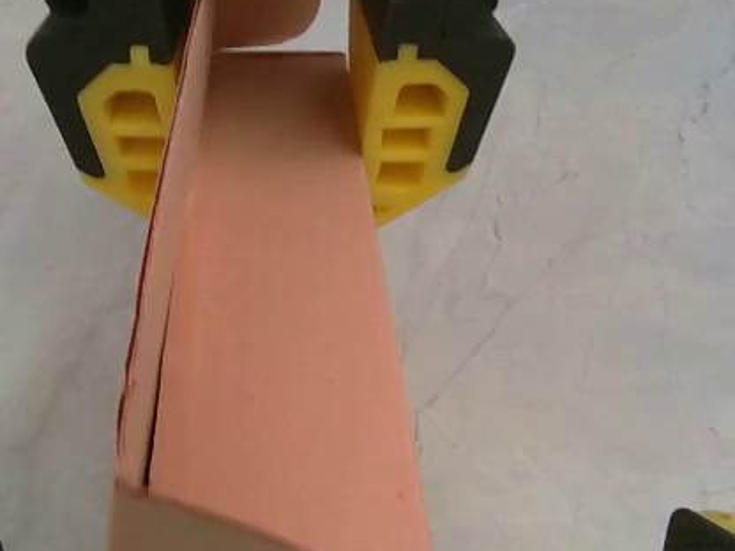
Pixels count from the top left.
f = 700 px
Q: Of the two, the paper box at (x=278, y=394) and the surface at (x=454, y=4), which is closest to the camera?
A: paper box at (x=278, y=394)
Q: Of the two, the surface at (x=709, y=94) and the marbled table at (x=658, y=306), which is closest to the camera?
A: marbled table at (x=658, y=306)
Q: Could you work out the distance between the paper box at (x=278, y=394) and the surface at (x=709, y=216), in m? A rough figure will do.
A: 0.25
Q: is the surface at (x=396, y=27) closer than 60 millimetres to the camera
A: No.
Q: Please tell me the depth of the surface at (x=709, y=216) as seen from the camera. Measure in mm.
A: 293
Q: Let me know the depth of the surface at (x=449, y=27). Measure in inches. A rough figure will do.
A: 5
